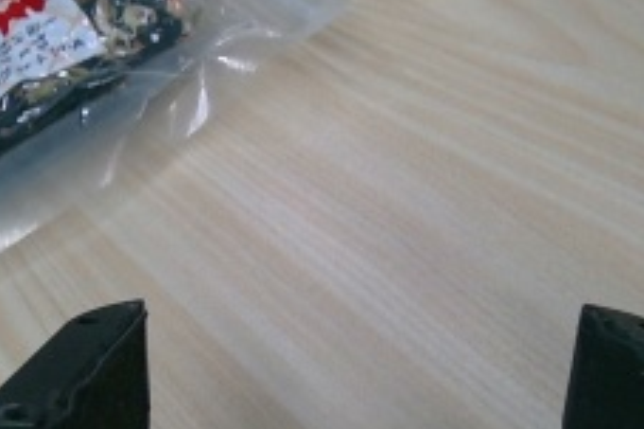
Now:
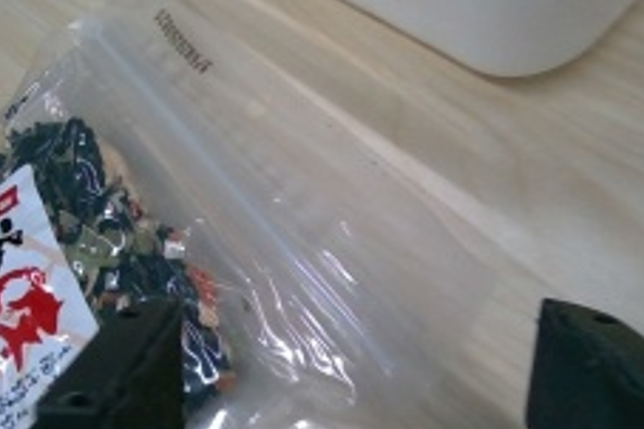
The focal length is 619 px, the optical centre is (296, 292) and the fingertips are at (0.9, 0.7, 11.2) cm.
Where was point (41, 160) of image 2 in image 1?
out of view
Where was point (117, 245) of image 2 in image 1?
out of view
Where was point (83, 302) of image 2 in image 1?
out of view
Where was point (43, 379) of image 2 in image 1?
[29, 38]
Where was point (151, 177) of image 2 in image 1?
out of view
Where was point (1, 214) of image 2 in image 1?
out of view
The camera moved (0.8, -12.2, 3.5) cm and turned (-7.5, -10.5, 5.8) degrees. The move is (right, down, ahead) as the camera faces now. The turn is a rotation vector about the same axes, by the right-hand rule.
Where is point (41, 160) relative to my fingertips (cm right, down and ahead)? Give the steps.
Match in image 1: out of view, so can't triangulate
Estimated depth: about 20.1 cm
Right of the camera = (x - centre x) * depth / focal length = (41 - 296) * 20.1 / 619 = -8.3 cm
Down from the camera = (y - centre y) * depth / focal length = (160 - 292) * 20.1 / 619 = -4.3 cm
From the fingertips = (right, down, depth) - fingertips = (-8.3, -4.3, 20.1) - (0.9, 0.7, 11.2) = (-9.2, -5.0, 8.9) cm
Between the fingers? no
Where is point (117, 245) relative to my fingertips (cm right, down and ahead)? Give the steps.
Match in image 1: out of view, so can't triangulate
Estimated depth: about 17.3 cm
Right of the camera = (x - centre x) * depth / focal length = (117 - 296) * 17.3 / 619 = -5.0 cm
Down from the camera = (y - centre y) * depth / focal length = (245 - 292) * 17.3 / 619 = -1.3 cm
From the fingertips = (right, down, depth) - fingertips = (-5.0, -1.3, 17.3) - (0.9, 0.7, 11.2) = (-5.9, -2.0, 6.1) cm
Between the fingers? no
